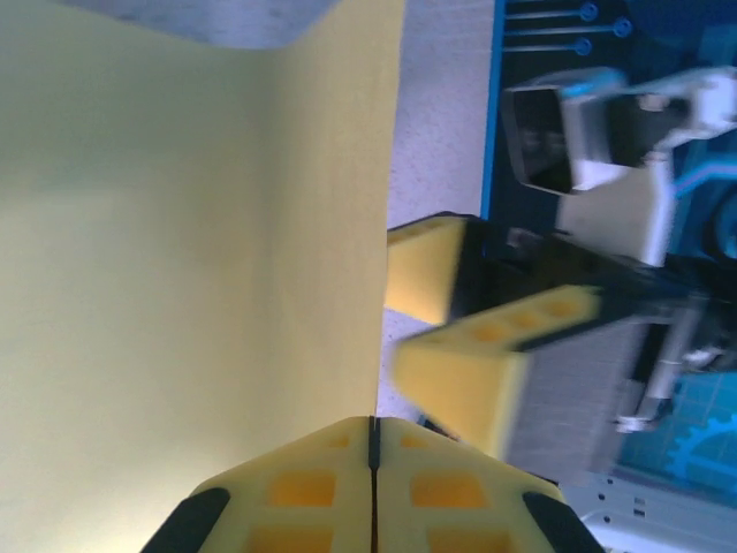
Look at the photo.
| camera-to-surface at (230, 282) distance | 18.4 cm. |
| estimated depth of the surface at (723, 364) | 19.5 cm. |
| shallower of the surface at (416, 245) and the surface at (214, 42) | The surface at (214, 42). |
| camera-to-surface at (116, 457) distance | 14.8 cm. |
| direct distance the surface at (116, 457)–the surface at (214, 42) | 14.6 cm. |
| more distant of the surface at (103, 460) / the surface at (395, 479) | The surface at (103, 460). |
